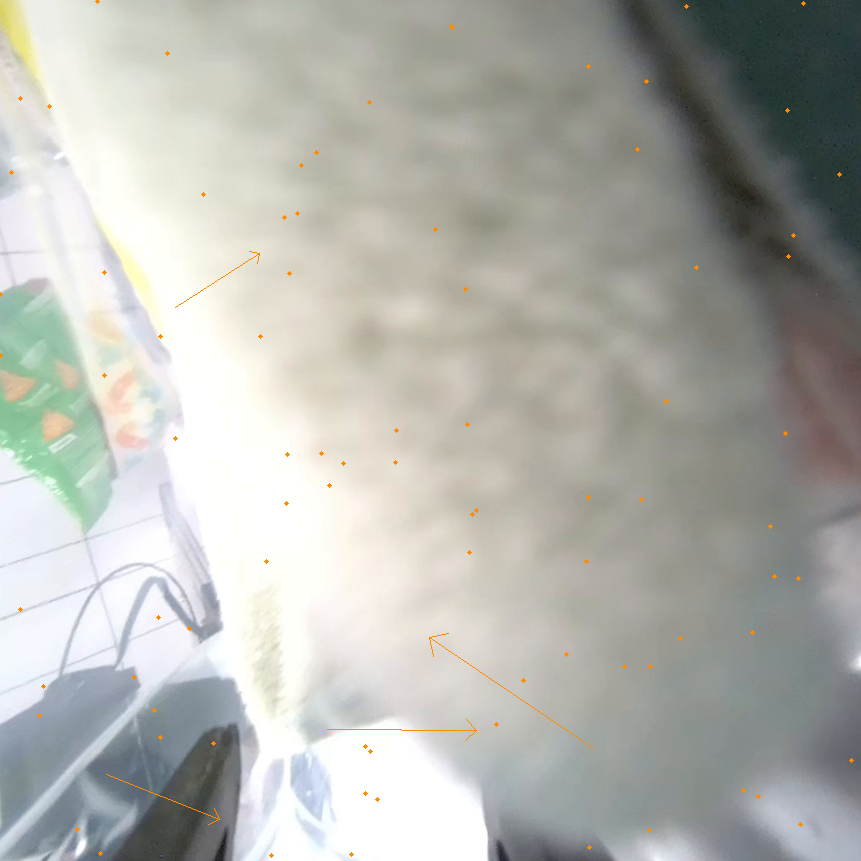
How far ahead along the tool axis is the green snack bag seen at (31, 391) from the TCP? 23.3 cm
